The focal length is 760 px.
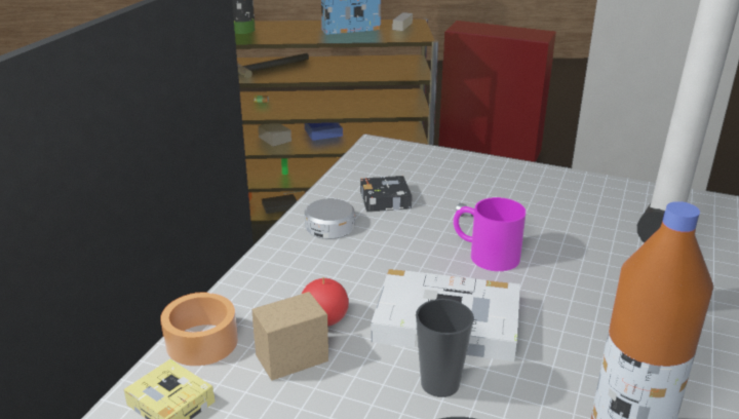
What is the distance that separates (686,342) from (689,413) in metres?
0.22

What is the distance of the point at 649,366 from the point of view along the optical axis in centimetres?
76.5

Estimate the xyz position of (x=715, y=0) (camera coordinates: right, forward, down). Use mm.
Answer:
(393, 865, -237)

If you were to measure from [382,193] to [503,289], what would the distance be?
338mm

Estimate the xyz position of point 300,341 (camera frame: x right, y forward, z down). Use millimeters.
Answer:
(-87, 957, 166)

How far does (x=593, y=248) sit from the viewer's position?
4.073 ft

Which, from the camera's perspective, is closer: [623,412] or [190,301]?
[623,412]

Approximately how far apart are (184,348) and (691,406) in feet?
2.09

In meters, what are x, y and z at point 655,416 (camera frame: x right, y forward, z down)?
(0.299, 0.795, 0.216)

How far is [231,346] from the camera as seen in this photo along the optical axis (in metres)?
1.01

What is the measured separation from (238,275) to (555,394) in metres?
0.50

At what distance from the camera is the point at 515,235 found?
1.16 m

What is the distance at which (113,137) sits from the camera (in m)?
1.34

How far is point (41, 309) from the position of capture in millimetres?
1250

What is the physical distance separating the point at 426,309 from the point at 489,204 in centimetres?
32.5

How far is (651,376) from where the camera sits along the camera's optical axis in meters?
0.77

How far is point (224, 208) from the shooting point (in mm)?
1749

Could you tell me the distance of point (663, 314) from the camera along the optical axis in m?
0.73

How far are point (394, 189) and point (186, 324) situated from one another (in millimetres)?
468
